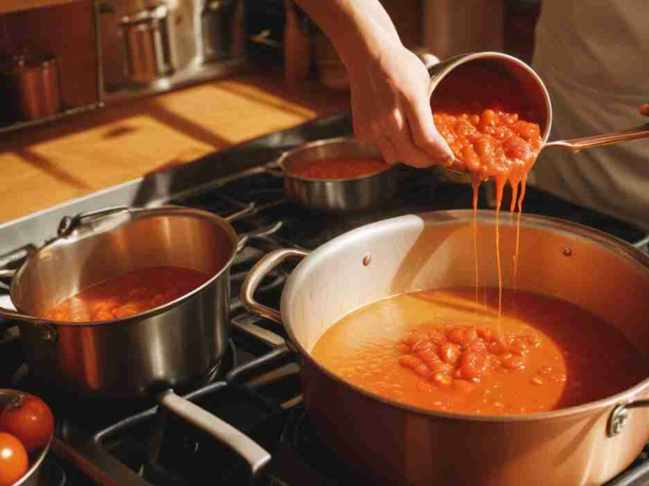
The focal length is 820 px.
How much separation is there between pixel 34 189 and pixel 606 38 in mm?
1240

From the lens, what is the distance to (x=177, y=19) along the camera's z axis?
2.38 metres

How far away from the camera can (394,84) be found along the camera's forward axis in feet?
3.64

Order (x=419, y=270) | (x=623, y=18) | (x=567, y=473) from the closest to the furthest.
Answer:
(x=567, y=473) → (x=419, y=270) → (x=623, y=18)

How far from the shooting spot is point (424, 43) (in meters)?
2.22

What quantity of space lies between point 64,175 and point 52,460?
98cm

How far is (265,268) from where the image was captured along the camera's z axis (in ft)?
3.66

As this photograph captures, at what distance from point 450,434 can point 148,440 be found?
40 cm

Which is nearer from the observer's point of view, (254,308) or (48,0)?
(254,308)

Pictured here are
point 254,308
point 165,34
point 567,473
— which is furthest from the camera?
point 165,34

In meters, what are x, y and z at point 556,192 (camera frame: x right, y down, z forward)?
(0.52, -0.11, 1.82)

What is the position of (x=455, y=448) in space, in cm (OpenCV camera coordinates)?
(13, 21, 82)

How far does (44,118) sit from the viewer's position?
2.08 metres

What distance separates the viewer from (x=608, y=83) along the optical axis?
1648mm

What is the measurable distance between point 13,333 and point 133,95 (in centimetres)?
114

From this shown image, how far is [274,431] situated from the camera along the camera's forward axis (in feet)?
3.46

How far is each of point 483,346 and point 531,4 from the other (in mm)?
1591

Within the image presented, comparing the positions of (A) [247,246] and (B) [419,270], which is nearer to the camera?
(B) [419,270]

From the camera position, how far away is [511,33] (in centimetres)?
253

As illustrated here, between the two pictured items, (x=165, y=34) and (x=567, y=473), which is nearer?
(x=567, y=473)

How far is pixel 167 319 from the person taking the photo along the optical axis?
108cm

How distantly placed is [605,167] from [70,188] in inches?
45.0

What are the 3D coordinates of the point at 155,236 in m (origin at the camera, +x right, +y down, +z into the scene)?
(-0.28, -0.01, 1.39)
